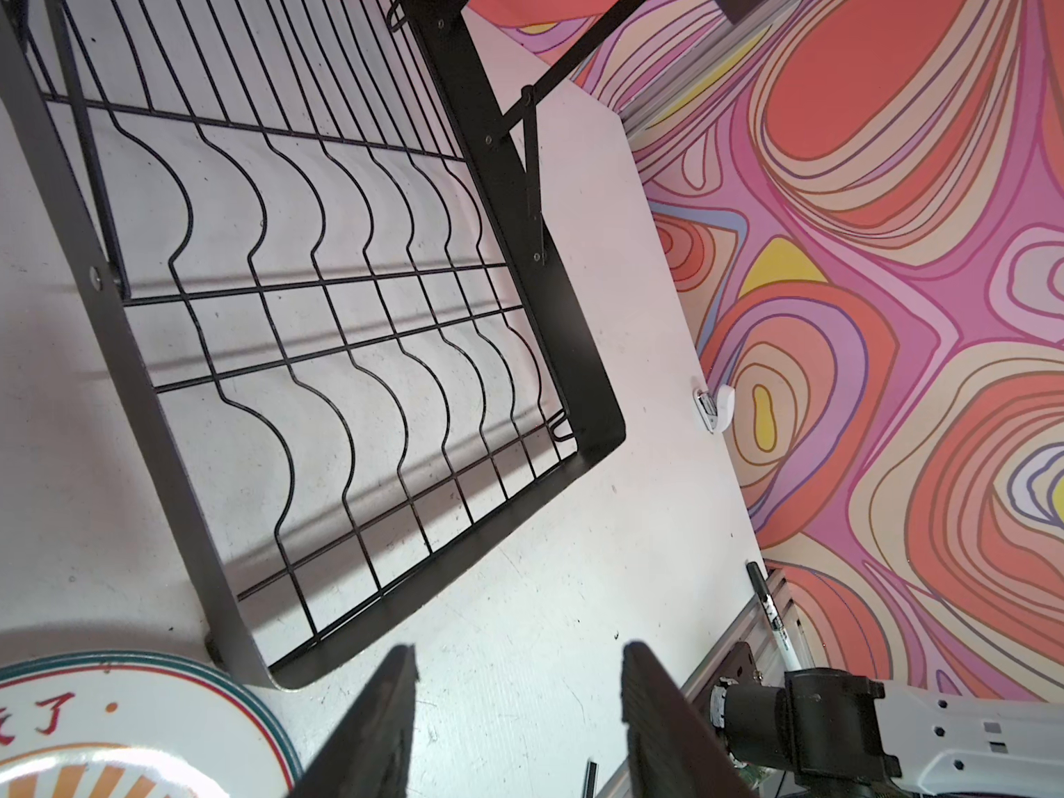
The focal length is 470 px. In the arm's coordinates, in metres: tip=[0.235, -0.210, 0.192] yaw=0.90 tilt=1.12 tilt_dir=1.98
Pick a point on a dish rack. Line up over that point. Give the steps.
Dish rack: pixel (341, 328)
Going straight down, the gripper lands at: (285, 666)
Offset right in the image ≈ 0.010 m
Offset up in the image ≈ 0.160 m
Image right, in the arm's axes = (cos(yaw), sin(yaw)) = (cos(0.90), sin(0.90)) = (0.622, 0.783)
Image up, in the arm's axes = (-sin(yaw), cos(yaw)) = (-0.783, 0.622)
Move = offset right × image right + offset up × image up = 0.010 × (0.622, 0.783) + 0.160 × (-0.783, 0.622) = (-0.119, 0.107) m
New position = tip + move = (0.235, -0.210) + (-0.119, 0.107) = (0.116, -0.103) m
Distance to move = √((-0.119)² + 0.107²) = 0.160 m
Lined up already (within 0.02 m)? 0.160 ≥ 0.02, so no
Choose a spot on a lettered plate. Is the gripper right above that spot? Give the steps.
Lettered plate: pixel (95, 739)
Going straight down, the gripper lands at: (285, 666)
Offset right in the image ≈ -0.042 m
Offset up in the image ≈ -0.022 m
Image right, in the arm's axes = (cos(yaw), sin(yaw)) = (cos(0.90), sin(0.90)) = (0.622, 0.783)
Image up, in the arm's axes = (-sin(yaw), cos(yaw)) = (-0.783, 0.622)
Move = offset right × image right + offset up × image up = -0.042 × (0.622, 0.783) + (-0.022) × (-0.783, 0.622) = (-0.009, -0.047) m
New position = tip + move = (0.235, -0.210) + (-0.009, -0.047) = (0.226, -0.257) m
Distance to move = √((-0.009)² + (-0.047)²) = 0.048 m
Lined up (within 0.02 m)? 0.048 ≥ 0.02, so no
